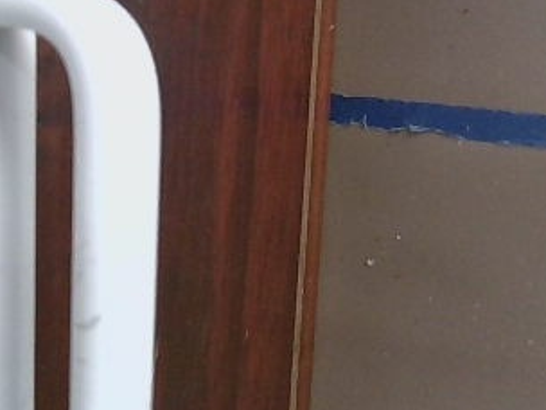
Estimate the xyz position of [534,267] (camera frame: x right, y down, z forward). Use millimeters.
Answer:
(75, 18, 254)

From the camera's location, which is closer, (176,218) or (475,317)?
(176,218)

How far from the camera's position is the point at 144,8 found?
0.587ft

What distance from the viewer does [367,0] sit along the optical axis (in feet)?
0.872

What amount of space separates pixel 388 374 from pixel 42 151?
165mm

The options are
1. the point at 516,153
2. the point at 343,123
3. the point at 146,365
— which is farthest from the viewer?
the point at 343,123

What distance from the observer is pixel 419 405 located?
0.905 ft

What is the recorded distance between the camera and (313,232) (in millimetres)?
276

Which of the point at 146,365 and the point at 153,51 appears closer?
the point at 146,365

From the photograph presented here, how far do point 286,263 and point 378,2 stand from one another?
86mm

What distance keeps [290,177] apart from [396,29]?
5.7 centimetres

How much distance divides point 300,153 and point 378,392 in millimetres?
84

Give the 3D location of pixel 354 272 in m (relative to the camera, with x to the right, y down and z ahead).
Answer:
(0.026, 0.022, 0.280)

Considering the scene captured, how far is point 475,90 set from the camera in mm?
255

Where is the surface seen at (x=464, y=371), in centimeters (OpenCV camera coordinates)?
(5.8, 5.1, 26.8)

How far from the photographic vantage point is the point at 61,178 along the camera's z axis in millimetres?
157

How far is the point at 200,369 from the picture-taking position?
22.4cm

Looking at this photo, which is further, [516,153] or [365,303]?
[365,303]

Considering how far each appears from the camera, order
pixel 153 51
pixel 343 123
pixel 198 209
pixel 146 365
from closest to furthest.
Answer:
pixel 146 365, pixel 153 51, pixel 198 209, pixel 343 123

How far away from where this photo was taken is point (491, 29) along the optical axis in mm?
250

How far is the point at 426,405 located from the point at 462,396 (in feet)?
0.040

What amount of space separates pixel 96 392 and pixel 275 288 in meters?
0.138

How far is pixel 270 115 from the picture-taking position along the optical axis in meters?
0.240
